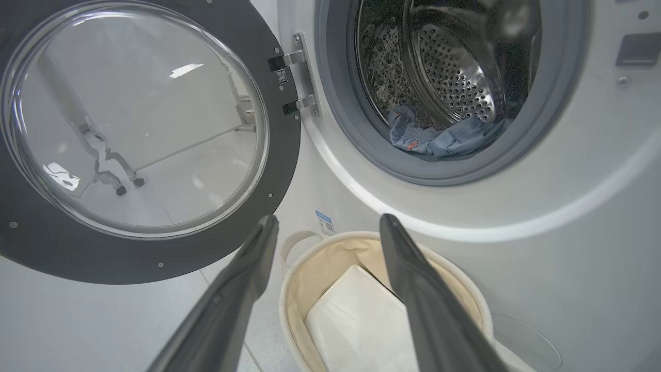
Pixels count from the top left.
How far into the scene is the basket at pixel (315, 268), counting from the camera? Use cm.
45.9 cm
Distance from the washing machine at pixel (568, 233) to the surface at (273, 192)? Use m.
0.427 m
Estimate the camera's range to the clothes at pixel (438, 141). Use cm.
38.9 cm
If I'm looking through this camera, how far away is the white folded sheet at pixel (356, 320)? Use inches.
17.3 in
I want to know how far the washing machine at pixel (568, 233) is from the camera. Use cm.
24.3 cm
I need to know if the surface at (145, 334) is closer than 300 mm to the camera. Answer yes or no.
No
